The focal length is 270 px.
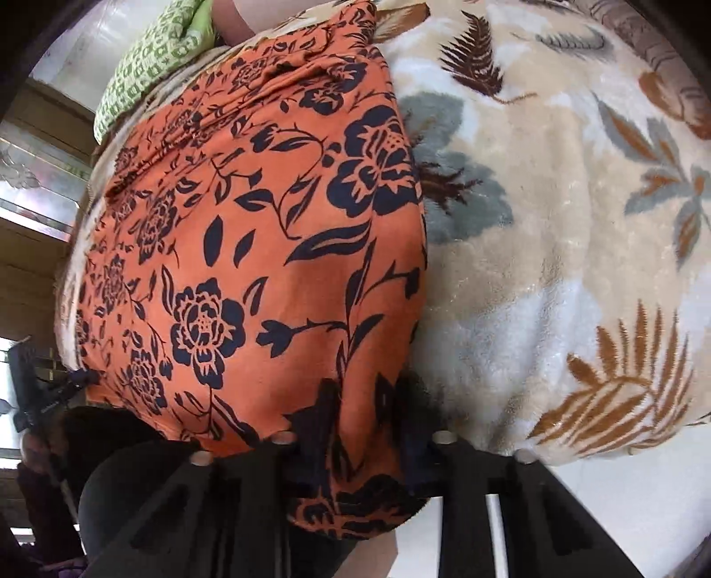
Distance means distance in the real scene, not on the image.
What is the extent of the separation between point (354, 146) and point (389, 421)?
0.444 feet

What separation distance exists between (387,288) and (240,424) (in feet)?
0.356

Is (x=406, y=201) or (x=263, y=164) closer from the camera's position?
(x=406, y=201)

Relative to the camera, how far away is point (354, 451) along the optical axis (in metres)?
0.090

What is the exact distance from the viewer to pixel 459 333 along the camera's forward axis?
0.106 metres

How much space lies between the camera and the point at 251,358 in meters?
0.131

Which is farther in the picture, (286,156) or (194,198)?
(194,198)

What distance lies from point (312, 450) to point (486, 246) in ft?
0.340

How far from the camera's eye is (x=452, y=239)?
0.112 meters

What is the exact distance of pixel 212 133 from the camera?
0.647ft

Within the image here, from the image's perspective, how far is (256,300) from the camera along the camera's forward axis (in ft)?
0.441

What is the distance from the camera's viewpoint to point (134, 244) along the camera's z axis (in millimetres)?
195

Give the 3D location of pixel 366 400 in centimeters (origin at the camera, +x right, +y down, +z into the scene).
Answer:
(0.2, 3.1, 9.4)

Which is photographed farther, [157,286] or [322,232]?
[157,286]

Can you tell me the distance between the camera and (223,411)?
135mm

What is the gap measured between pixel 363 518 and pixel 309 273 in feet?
0.376

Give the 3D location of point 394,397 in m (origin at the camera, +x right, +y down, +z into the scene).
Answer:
(0.013, 0.031, 0.098)

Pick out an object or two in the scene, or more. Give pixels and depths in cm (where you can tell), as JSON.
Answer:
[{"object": "blanket", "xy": [556, 267], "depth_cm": 9.3}, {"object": "green patterned pillow", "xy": [151, 58]}]
